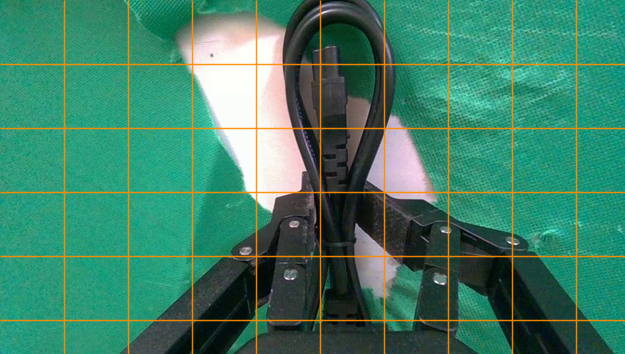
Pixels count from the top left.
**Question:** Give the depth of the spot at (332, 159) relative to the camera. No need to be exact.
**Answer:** 13 centimetres

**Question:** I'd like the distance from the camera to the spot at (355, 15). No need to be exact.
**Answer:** 12 centimetres

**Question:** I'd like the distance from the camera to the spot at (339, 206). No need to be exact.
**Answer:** 14 centimetres

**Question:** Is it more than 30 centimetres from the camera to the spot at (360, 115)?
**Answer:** no

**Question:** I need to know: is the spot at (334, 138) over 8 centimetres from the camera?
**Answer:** yes

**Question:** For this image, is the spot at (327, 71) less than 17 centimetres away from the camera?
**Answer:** yes

